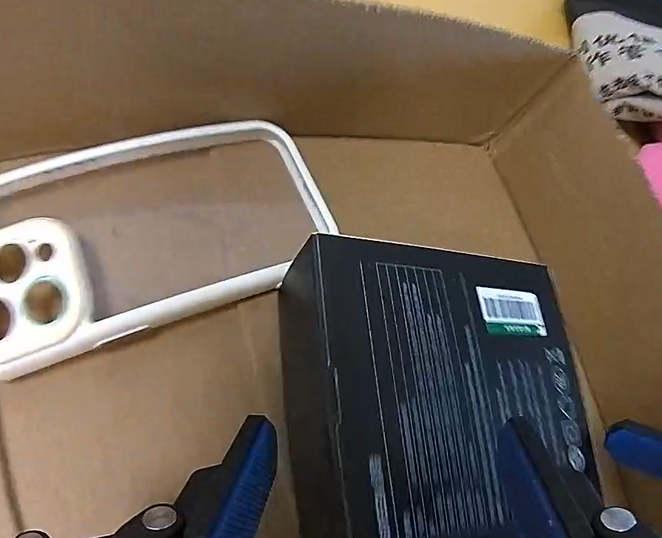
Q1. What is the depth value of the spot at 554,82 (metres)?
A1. 0.220 metres

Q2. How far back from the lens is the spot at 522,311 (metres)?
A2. 0.158 metres

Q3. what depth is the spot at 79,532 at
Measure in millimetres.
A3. 114 millimetres

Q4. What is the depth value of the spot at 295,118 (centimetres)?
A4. 20.5 centimetres

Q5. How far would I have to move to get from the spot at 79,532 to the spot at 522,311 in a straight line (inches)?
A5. 6.6 inches

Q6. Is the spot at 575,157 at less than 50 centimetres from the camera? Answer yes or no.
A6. yes

